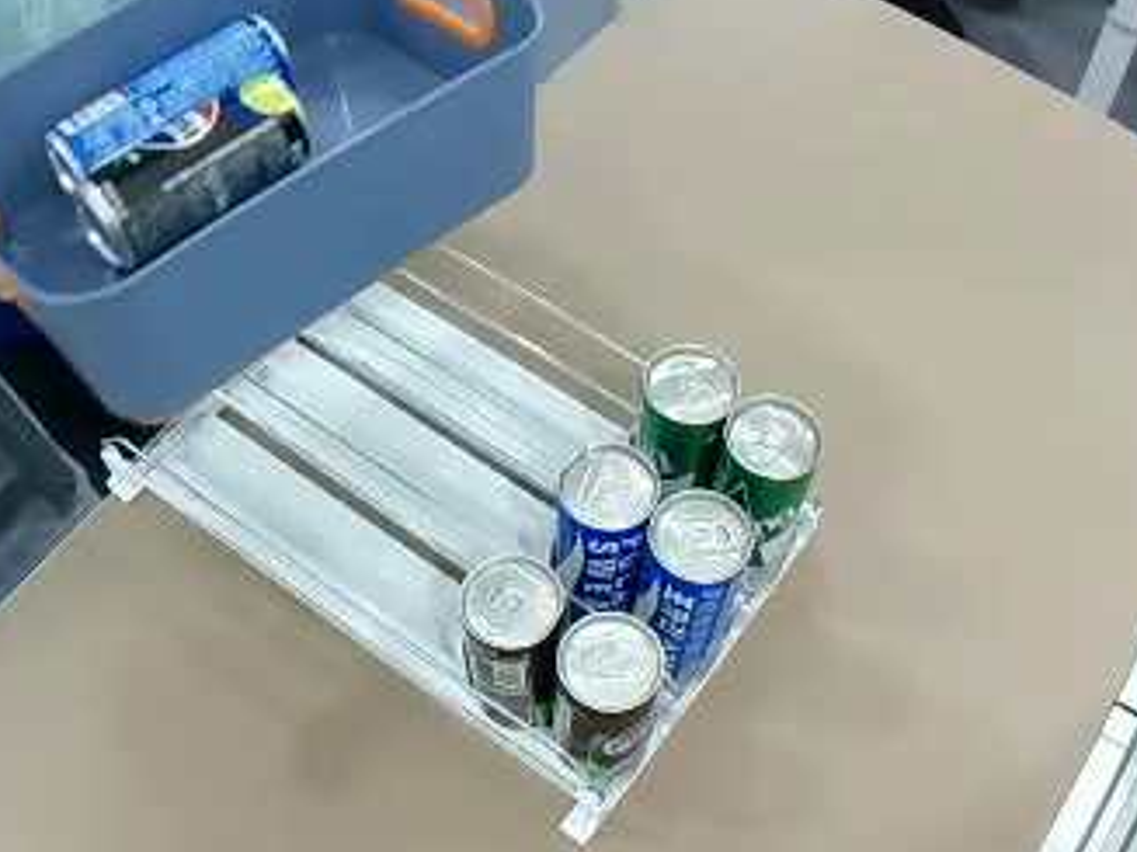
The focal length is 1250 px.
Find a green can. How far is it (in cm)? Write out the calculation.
Position in the image: (690, 387)
Opposite edges: (642, 413), (725, 424)
Size in pixels = √((725 − 642)² + (424 − 413)²) = 84 px
Physical size ≈ 4.3 cm
Depth = focal length × physical size ÷ size in pixels = 1250 × 4.3 ÷ 84 = 64.0 cm
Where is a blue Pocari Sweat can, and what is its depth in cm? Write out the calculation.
Position in the image: (606, 495)
Opposite edges: (559, 524), (649, 531)
Size in pixels = √((649 − 559)² + (531 − 524)²) = 90 px
Physical size ≈ 4.5 cm
Depth = focal length × physical size ÷ size in pixels = 1250 × 4.5 ÷ 90 = 62.5 cm
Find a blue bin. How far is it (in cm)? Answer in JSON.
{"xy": [412, 43], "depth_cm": 71.6}
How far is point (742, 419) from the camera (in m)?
0.629
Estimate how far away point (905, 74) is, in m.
0.953
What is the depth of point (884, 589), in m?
0.740
